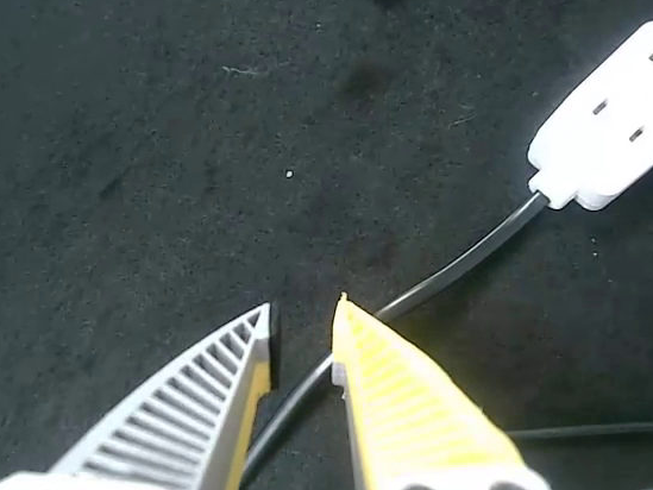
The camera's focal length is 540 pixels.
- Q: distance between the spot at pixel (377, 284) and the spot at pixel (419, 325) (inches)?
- 0.7in
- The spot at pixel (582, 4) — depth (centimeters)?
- 18.6cm
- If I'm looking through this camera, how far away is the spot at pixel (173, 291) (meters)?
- 0.180m
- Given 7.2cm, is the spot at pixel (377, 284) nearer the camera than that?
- Nope
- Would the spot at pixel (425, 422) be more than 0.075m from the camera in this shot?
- Yep
